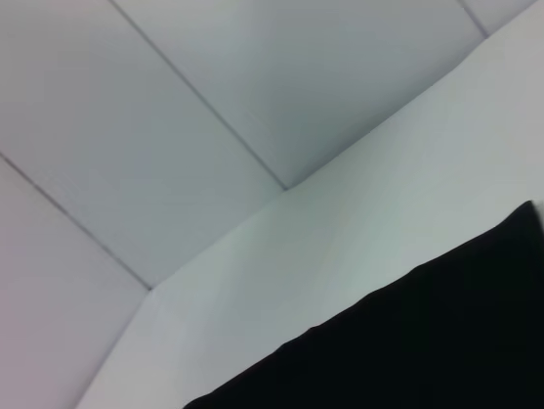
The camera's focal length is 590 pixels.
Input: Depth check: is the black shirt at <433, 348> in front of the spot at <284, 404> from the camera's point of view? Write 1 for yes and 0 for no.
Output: 1
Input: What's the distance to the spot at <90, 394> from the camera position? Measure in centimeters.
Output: About 100.3 centimeters.
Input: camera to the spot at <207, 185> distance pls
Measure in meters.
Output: About 1.073 meters.
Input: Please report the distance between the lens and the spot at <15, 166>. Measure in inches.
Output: About 45.0 inches.
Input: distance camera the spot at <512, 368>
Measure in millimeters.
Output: About 354 millimeters.
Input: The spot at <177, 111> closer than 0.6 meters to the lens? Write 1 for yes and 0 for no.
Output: 0
